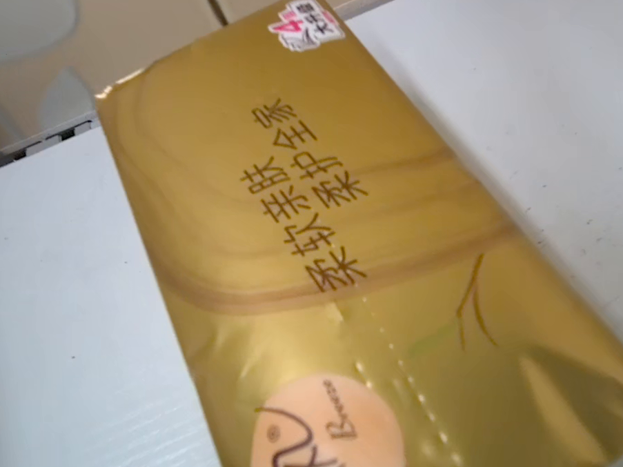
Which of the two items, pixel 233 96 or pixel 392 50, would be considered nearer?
pixel 233 96

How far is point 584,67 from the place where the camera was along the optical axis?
0.692ft

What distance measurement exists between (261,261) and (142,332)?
0.08 meters

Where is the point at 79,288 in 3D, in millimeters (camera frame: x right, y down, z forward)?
(-98, 22, 201)

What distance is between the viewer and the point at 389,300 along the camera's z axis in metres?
0.12

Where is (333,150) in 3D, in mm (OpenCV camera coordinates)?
(8, -24, 148)

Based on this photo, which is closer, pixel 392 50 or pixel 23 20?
pixel 392 50

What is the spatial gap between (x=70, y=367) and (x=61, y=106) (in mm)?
207

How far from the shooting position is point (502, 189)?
18.6 centimetres

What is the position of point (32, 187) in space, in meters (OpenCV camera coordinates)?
(-0.137, -0.020, 0.238)

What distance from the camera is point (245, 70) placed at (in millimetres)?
176

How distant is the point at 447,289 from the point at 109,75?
0.29 m

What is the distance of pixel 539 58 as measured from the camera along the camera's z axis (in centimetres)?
21.9

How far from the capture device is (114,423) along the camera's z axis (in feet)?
0.55

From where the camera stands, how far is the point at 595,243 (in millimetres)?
167

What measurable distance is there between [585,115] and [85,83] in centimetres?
30.1

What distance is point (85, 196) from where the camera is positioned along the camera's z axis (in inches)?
8.98

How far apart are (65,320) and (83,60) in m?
0.19

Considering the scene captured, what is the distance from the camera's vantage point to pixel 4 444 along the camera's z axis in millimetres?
172

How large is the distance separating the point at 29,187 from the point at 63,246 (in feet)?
0.15

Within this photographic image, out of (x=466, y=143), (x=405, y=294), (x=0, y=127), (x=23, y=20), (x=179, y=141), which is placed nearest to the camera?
(x=405, y=294)

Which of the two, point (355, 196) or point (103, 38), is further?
point (103, 38)

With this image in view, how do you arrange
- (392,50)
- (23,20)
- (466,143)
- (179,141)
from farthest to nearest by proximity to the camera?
(23,20)
(392,50)
(466,143)
(179,141)
